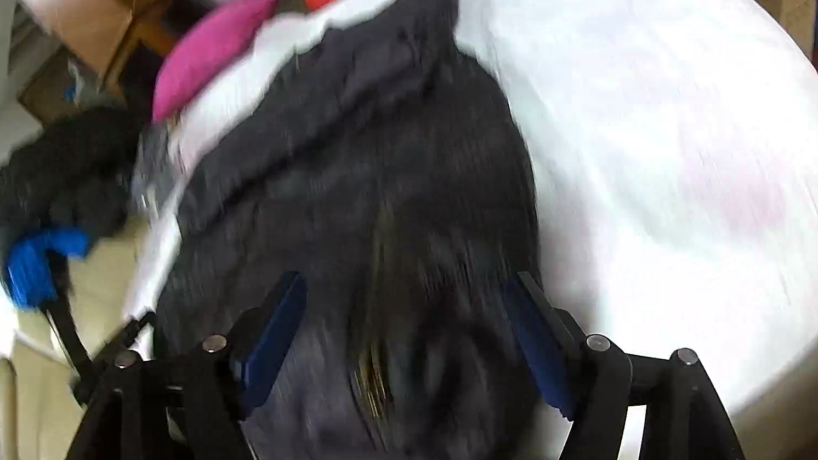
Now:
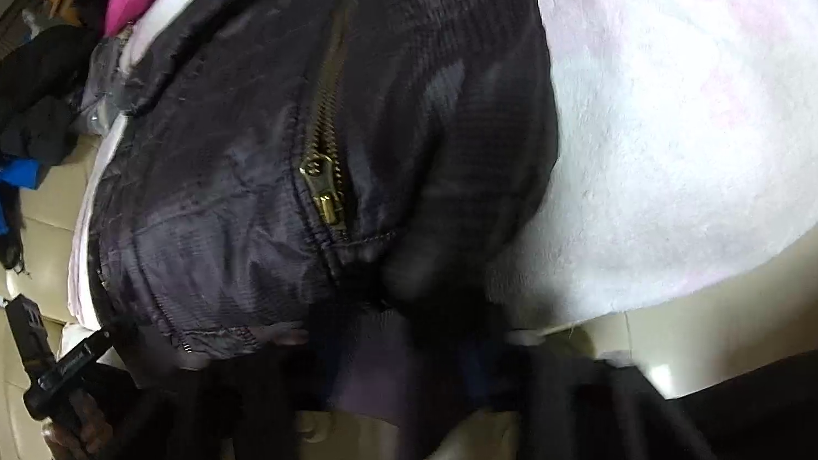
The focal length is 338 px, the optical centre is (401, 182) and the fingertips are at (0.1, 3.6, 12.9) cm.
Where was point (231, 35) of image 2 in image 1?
[281, 199]
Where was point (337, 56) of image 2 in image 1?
[380, 276]
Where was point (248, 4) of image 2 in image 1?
[294, 160]
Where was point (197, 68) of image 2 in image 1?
[250, 220]
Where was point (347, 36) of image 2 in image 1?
[387, 257]
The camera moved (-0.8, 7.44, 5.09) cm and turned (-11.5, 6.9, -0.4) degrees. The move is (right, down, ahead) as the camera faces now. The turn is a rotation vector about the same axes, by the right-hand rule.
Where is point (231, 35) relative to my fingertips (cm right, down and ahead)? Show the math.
In image 1: (281, 199)
Lens distortion: too large to triangulate
Estimated depth ≈ 23.9 cm
Right of the camera ≈ -14.3 cm
Down from the camera ≈ -12.4 cm
From the fingertips = (right, down, depth) - fingertips = (-14.3, -12.4, 23.9) - (0.1, 3.6, 12.9) = (-14.4, -16.0, 11.0) cm
Between the fingers? no
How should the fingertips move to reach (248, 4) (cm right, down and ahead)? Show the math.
In image 1: (294, 160)
Lens distortion: too large to triangulate
Estimated depth ≈ 24.4 cm
Right of the camera ≈ -13.5 cm
Down from the camera ≈ -15.6 cm
From the fingertips = (right, down, depth) - fingertips = (-13.5, -15.6, 24.4) - (0.1, 3.6, 12.9) = (-13.6, -19.2, 11.5) cm
Between the fingers? no
